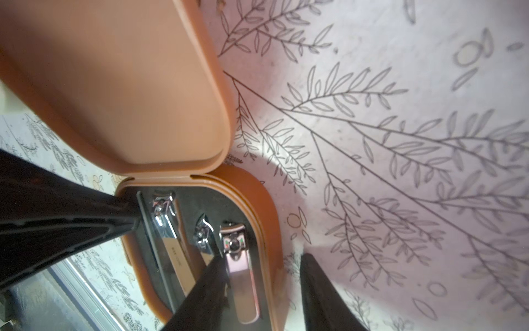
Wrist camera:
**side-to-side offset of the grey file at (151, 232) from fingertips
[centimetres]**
Left by 6.8 cm.

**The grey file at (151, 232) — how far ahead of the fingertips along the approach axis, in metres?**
0.021 m.

